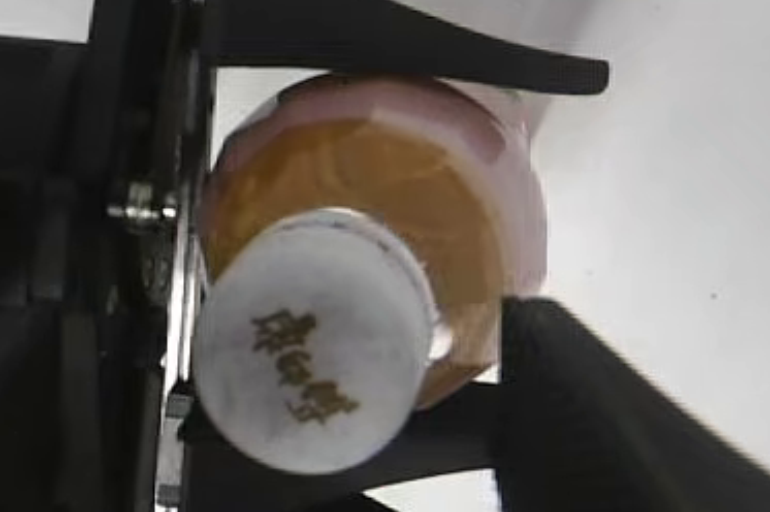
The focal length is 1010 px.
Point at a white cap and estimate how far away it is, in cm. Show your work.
Pixel: (314, 339)
Edge pixels: (268, 463), (361, 215)
Apparent size = sqrt((361 - 268)^2 + (463 - 215)^2) = 265 px
Actual size ≈ 3.3 cm
Depth = focal length * actual size / apparent size = 1010 * 3.3 / 265 = 12.6 cm
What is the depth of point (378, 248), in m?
0.128
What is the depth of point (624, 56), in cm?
32.0
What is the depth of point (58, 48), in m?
0.171
